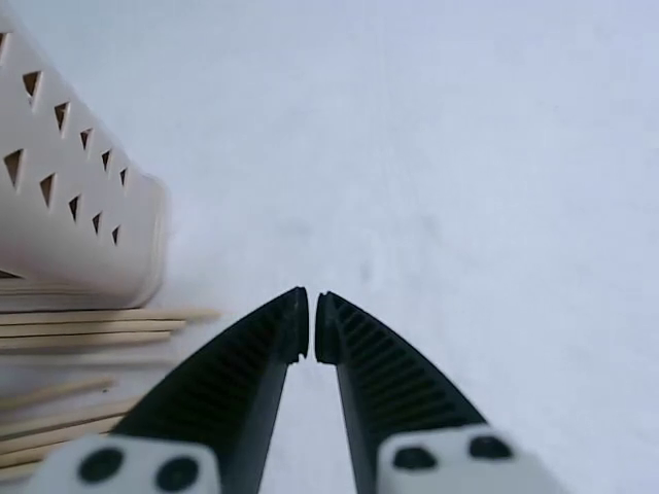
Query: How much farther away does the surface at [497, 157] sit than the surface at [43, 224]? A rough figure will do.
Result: ~10 cm
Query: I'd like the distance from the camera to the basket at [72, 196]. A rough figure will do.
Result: ~16 cm
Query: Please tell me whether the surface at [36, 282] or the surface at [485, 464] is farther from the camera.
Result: The surface at [36, 282]
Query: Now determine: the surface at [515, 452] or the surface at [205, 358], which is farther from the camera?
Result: The surface at [205, 358]
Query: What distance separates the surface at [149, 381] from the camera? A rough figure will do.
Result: ~22 cm
